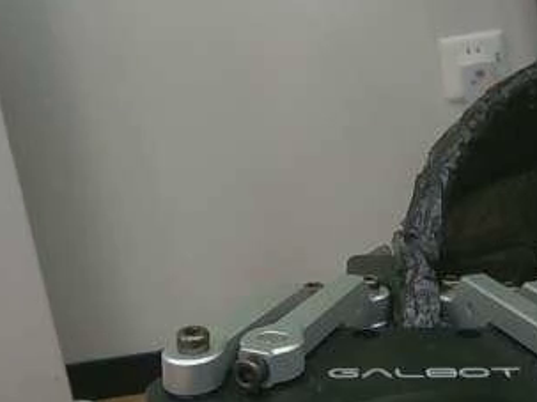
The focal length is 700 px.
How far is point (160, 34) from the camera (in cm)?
91.7
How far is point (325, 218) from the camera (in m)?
0.958
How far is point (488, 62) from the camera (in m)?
0.900
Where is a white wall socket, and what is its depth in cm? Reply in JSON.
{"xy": [472, 57], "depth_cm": 90.8}
